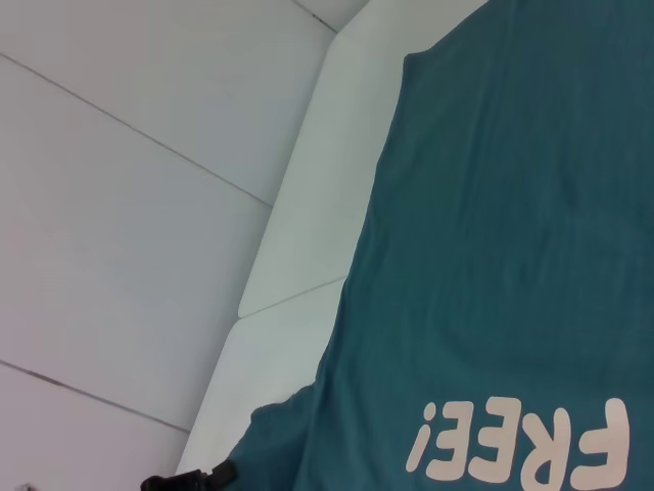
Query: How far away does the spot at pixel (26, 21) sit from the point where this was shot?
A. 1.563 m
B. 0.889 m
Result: B. 0.889 m
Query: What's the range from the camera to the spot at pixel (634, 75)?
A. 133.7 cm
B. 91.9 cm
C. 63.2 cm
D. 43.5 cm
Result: D. 43.5 cm
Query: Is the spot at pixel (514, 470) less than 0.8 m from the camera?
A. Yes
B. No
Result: A. Yes
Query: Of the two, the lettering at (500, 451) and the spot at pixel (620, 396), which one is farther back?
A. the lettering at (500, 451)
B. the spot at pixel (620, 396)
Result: A. the lettering at (500, 451)
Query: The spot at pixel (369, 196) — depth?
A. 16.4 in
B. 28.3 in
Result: B. 28.3 in
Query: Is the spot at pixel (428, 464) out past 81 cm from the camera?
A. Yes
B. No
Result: B. No
